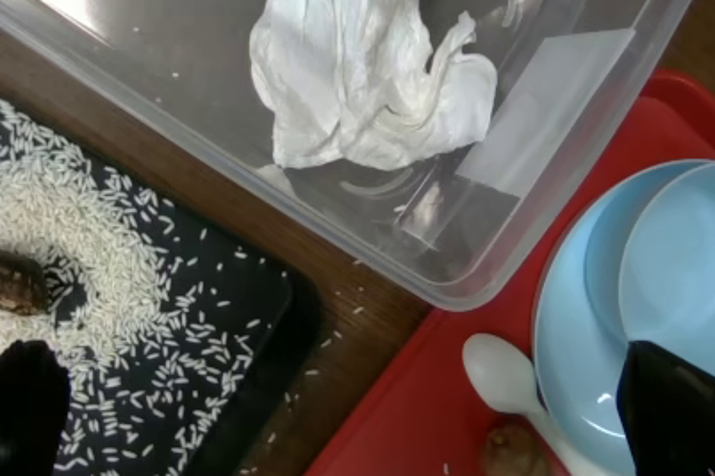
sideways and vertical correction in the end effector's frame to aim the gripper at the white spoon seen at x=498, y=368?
right by 8.6 cm, then down by 16.5 cm
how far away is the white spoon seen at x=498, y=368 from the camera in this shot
31.6 cm
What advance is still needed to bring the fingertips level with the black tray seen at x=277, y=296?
16.6 cm
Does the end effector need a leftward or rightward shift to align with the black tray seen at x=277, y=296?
left
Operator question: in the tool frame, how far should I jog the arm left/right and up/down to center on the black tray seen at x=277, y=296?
left by 3.3 cm, then down by 11.8 cm
